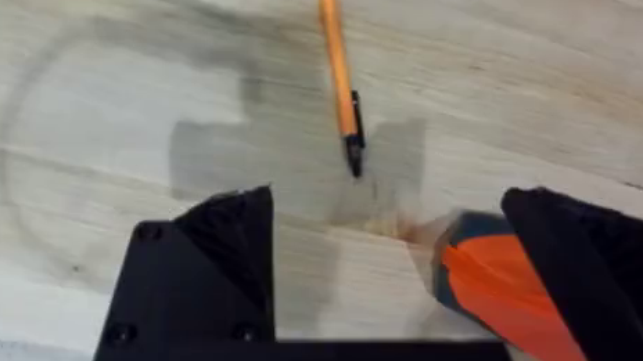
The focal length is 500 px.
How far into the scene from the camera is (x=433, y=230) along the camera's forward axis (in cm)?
41.5

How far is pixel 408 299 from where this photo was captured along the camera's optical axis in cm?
42.0

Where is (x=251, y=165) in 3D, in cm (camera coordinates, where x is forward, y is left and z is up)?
(37.3, 5.3, 1.1)

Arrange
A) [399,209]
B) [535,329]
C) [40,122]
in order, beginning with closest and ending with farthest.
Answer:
[40,122] < [535,329] < [399,209]

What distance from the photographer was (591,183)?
1.439ft

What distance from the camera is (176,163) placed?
361 millimetres

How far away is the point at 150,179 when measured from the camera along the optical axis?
1.176ft

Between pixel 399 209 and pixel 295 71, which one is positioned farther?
pixel 399 209

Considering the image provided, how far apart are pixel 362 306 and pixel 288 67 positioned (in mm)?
198

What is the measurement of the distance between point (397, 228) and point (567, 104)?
17.0cm

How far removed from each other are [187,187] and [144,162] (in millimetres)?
36

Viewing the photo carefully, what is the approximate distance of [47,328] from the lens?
14.15 inches

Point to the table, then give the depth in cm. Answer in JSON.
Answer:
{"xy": [45, 35], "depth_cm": 32.7}

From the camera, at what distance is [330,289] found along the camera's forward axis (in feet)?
1.325

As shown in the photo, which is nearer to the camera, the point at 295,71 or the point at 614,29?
the point at 295,71

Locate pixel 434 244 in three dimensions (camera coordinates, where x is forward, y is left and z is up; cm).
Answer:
(41.7, -9.0, -5.1)

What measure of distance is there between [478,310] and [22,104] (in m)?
0.358

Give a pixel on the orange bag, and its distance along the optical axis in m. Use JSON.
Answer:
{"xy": [495, 291], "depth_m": 0.358}

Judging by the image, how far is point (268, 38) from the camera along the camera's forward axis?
361 millimetres
